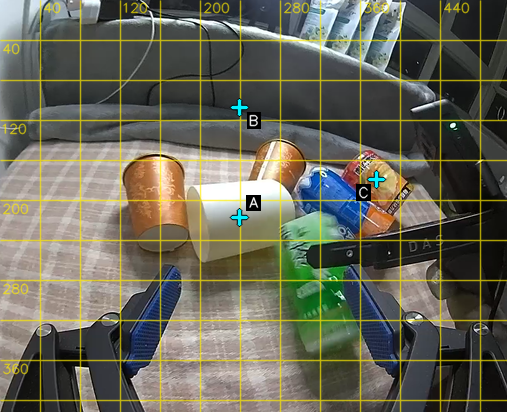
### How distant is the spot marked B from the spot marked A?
about 270 millimetres

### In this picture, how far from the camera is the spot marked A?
about 223 millimetres

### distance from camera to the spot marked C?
about 324 millimetres

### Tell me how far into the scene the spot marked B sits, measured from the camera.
about 423 millimetres

